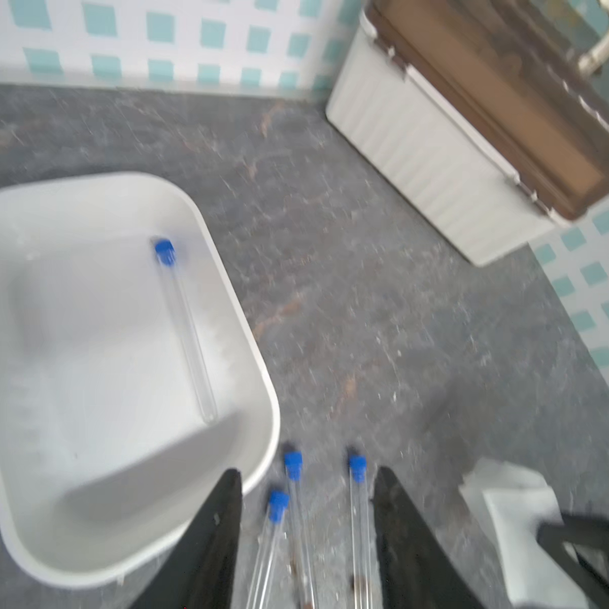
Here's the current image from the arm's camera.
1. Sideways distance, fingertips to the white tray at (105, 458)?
About 148 mm left.
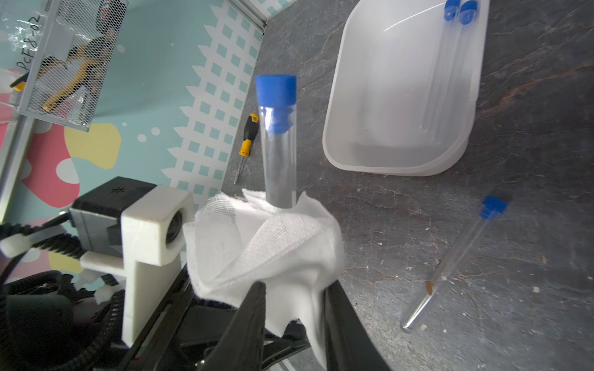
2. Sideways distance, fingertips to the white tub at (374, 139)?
About 120 mm right.
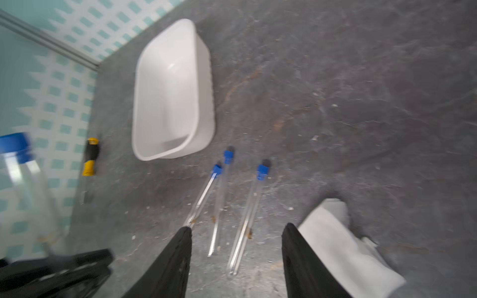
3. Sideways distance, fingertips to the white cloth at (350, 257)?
About 129 mm right.
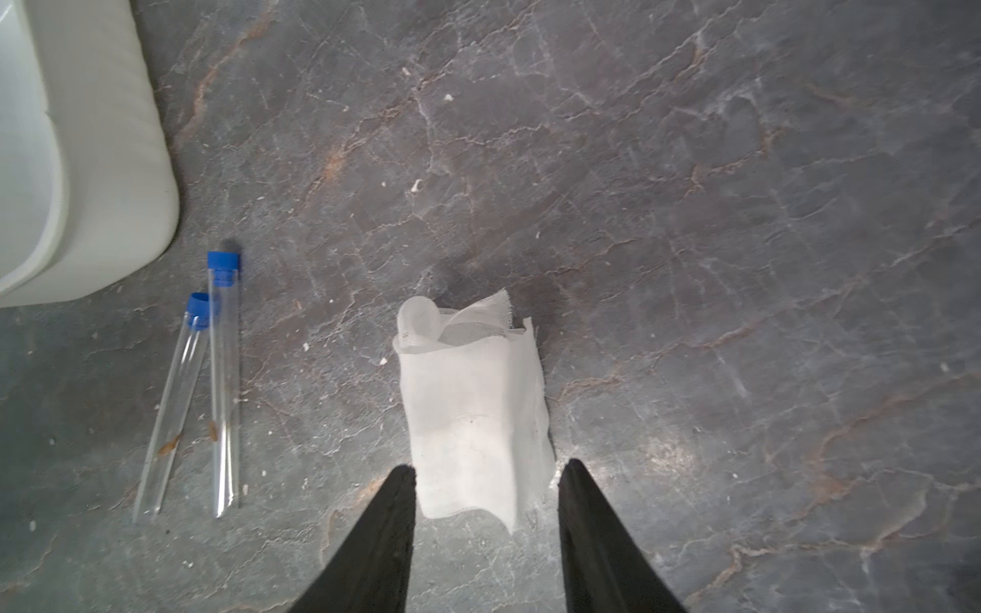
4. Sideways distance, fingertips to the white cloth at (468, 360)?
About 7 mm left.
